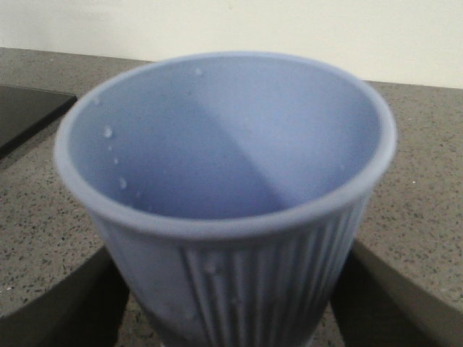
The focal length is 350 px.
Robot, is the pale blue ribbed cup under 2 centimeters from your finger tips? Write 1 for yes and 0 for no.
0
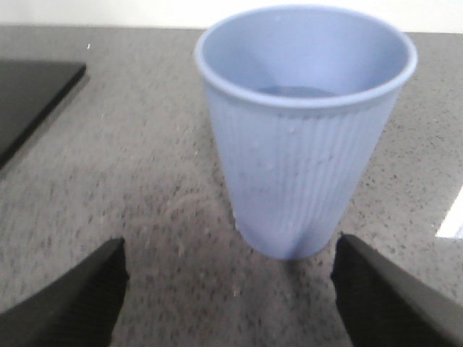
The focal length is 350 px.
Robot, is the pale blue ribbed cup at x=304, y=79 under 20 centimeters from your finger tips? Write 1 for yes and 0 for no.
1
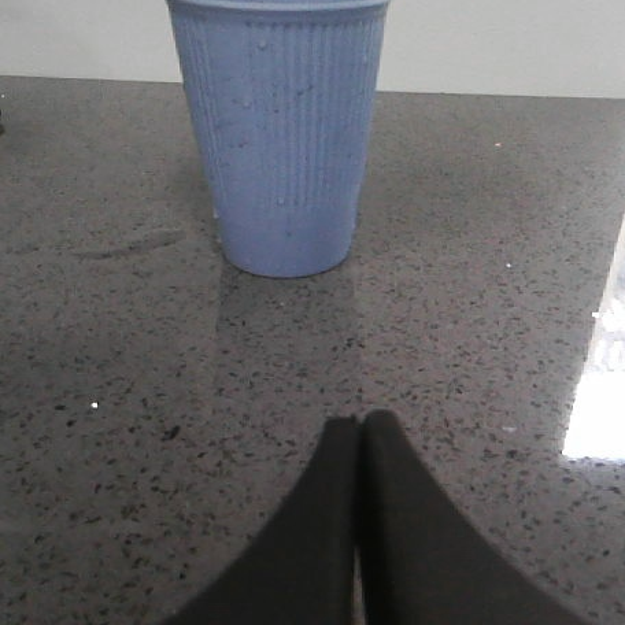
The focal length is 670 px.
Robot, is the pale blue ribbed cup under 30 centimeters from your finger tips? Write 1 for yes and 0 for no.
1
